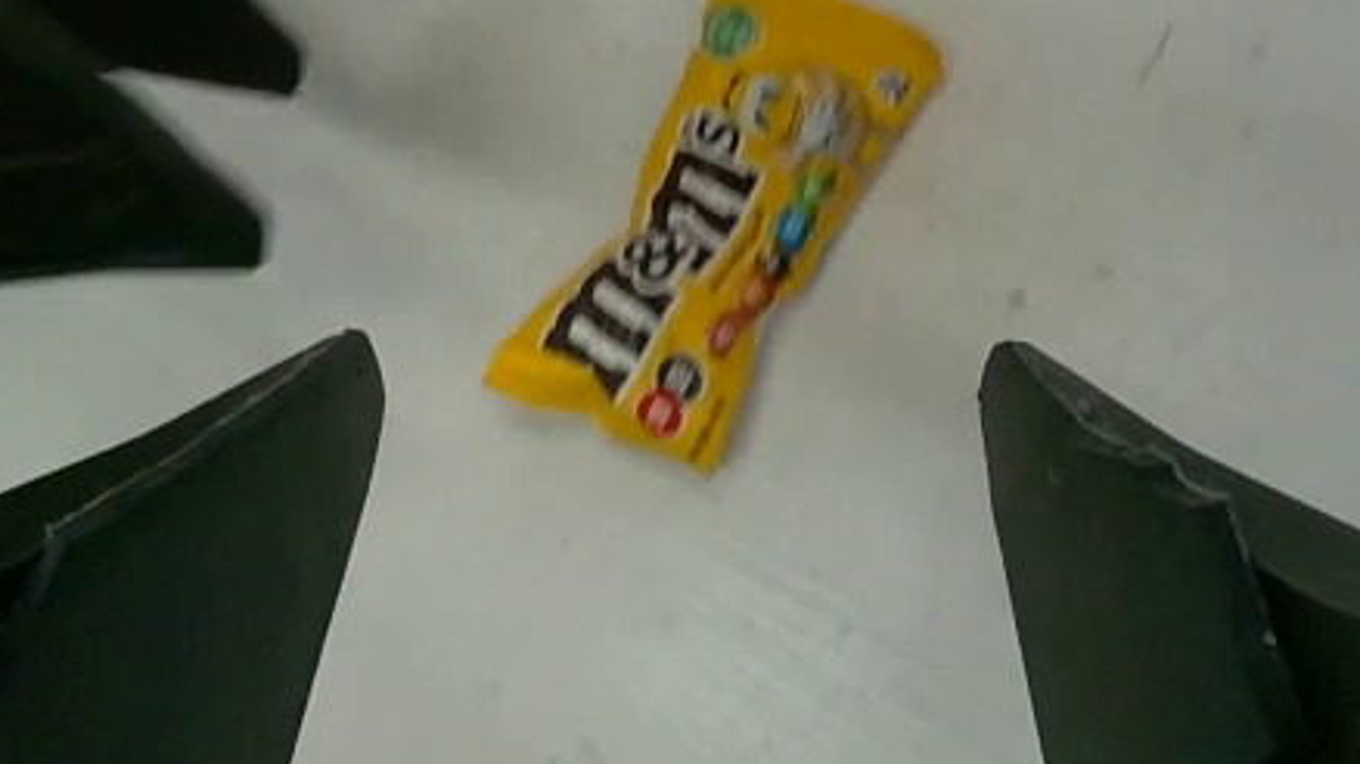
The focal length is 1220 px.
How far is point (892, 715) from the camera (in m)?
0.298
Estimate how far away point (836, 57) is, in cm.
30.3
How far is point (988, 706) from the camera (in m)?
0.292
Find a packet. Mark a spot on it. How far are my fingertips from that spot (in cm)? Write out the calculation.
Where the fingertips would meet: at (679, 368), depth: about 14.9 cm
Packet: at (802, 88), depth: about 30.2 cm
Ahead = object depth - fingertip depth = 30.2 - 14.9 = 15.3 cm
Right of the fingertips: about 2.4 cm
Down from the fingertips: about -5.2 cm
Straight-line distance = sqrt(ahead^2 + right^2 + down^2) = sqrt(15.3^2 + 2.4^2 + (-5.2)^2) = 16.3 cm
